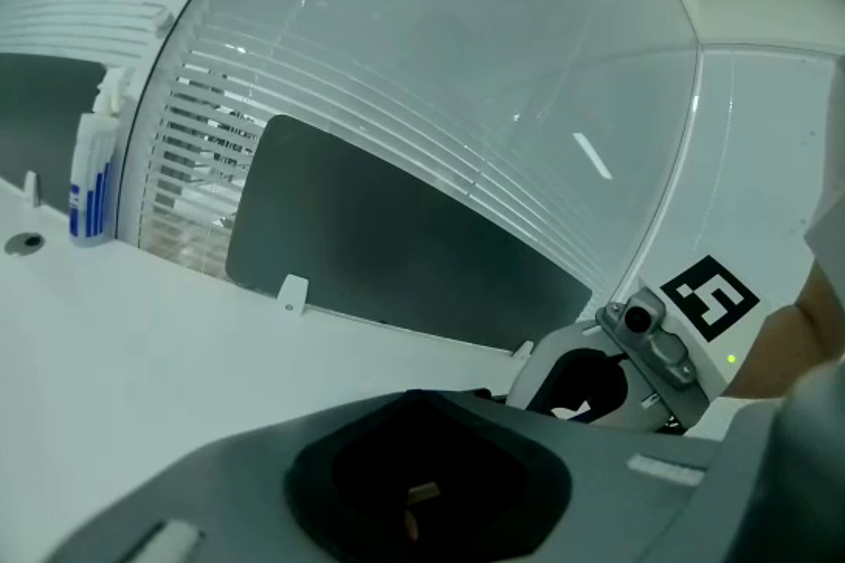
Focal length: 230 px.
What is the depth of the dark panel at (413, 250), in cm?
37.3
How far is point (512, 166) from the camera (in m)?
0.398
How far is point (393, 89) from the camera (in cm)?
28.1
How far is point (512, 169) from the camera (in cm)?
40.1
